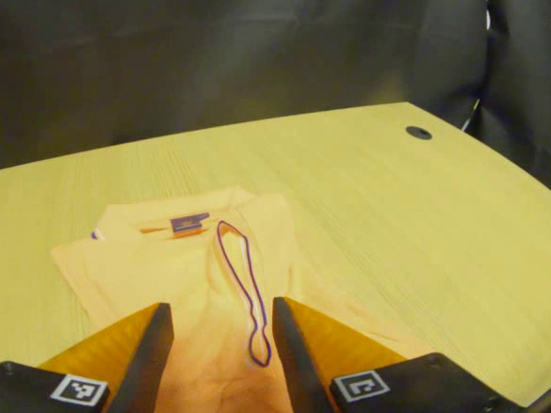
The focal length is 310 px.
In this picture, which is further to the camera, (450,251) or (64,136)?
(64,136)

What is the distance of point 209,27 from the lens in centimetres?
36.5

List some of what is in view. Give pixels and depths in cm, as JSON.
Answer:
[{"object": "pale orange shirt", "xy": [180, 270], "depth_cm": 24.0}, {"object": "wooden table", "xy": [464, 222], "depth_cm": 32.8}]

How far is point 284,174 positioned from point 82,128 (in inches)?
12.69

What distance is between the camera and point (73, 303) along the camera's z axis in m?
0.20

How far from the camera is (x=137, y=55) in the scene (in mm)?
349

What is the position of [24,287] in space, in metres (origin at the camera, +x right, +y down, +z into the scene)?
(-0.221, 0.094, 0.195)

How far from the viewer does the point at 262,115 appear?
521 mm

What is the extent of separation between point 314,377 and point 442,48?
79.6cm

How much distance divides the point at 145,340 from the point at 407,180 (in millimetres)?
385

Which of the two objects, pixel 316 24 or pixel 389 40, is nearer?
pixel 316 24

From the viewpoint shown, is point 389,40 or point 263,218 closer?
point 263,218

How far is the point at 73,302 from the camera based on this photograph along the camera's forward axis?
0.20 meters

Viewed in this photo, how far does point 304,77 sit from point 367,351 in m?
0.52

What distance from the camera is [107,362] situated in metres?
0.08

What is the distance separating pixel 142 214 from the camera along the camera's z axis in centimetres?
29.0

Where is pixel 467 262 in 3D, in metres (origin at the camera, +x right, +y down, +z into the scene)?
(0.212, 0.074, 0.276)

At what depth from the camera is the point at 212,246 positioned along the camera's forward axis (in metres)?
0.26
